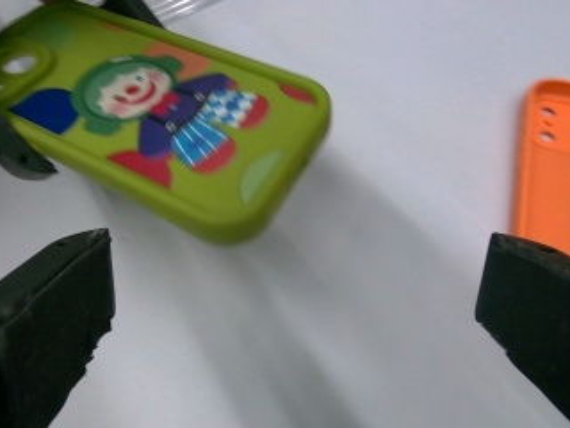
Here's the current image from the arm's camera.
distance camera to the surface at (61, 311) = 6.3 centimetres
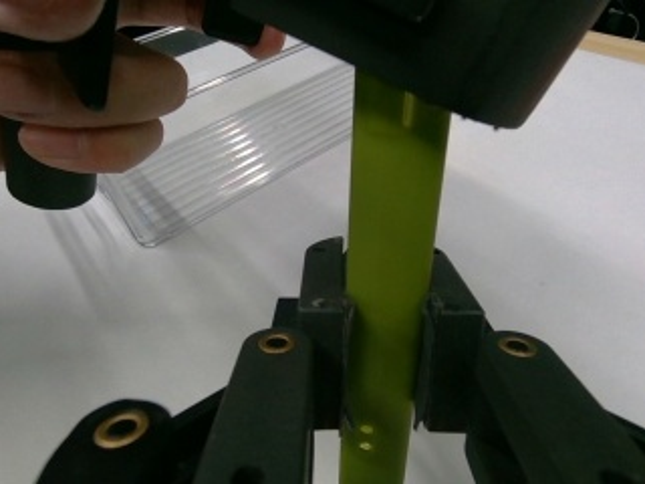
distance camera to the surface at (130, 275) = 23.7 centimetres
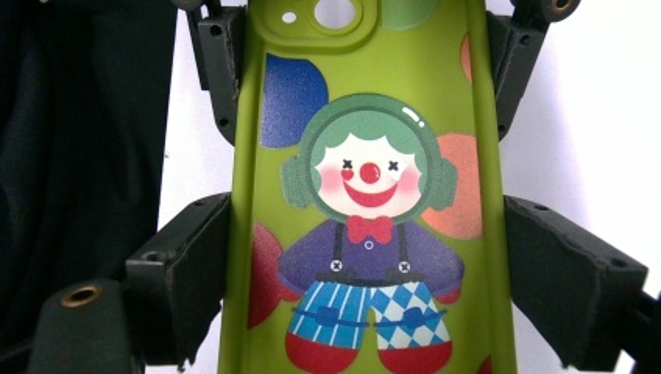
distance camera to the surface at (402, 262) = 8.0 centimetres
